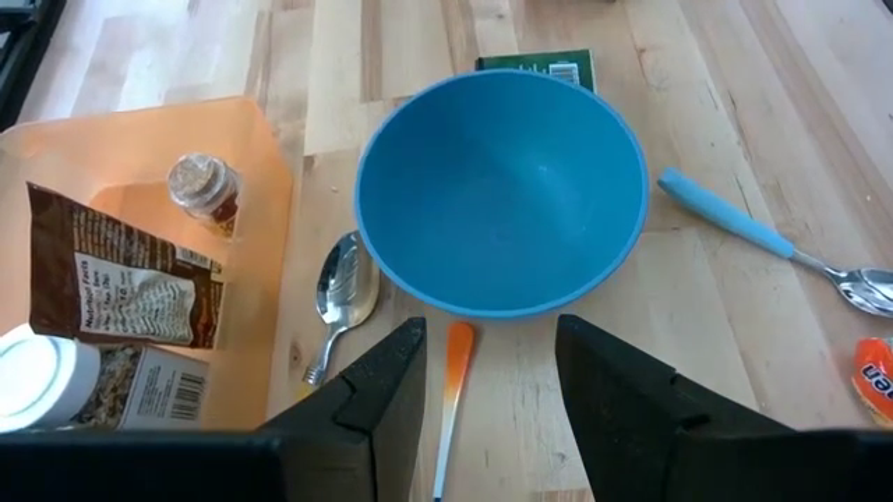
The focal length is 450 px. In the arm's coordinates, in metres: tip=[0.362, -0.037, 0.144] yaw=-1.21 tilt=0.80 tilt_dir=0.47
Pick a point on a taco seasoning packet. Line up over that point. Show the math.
Taco seasoning packet: pixel (126, 287)
Spot straight below the gripper: (503, 409)
Offset right in the image ≈ -0.176 m
Offset up in the image ≈ 0.049 m
Image right, in the arm's axes = (cos(yaw), sin(yaw)) = (cos(-1.21), sin(-1.21)) = (0.353, -0.936)
Image up, in the arm's axes = (-sin(yaw), cos(yaw)) = (0.936, 0.353)
Move = offset right × image right + offset up × image up = -0.176 × (0.353, -0.936) + 0.049 × (0.936, 0.353) = (-0.016, 0.182) m
Goal = tip + move = (0.362, -0.037) + (-0.016, 0.182) = (0.346, 0.145) m
Distance to move = √((-0.016)² + 0.182²) = 0.183 m
Lined up before moving (within 0.02 m)? 0.183 ≥ 0.02, so no
